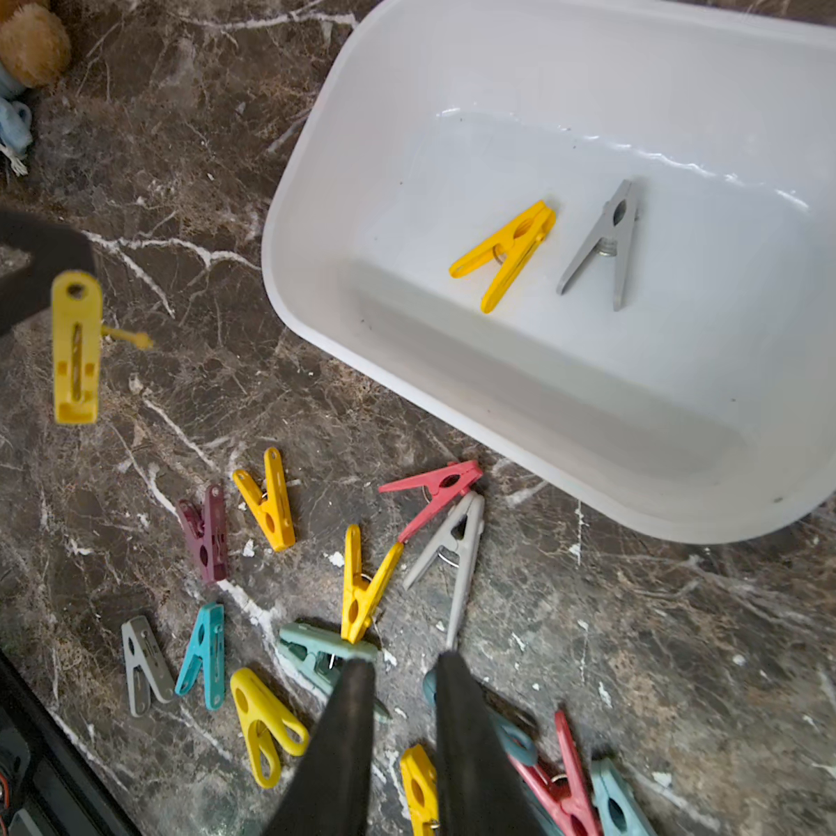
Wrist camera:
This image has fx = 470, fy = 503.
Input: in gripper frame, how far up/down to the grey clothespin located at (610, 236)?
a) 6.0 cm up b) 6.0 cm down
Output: a
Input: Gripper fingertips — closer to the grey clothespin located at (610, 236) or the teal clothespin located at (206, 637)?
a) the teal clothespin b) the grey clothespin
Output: b
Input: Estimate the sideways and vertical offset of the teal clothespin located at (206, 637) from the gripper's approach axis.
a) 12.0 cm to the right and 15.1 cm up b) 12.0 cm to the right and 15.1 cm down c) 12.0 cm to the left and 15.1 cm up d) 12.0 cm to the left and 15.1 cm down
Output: d
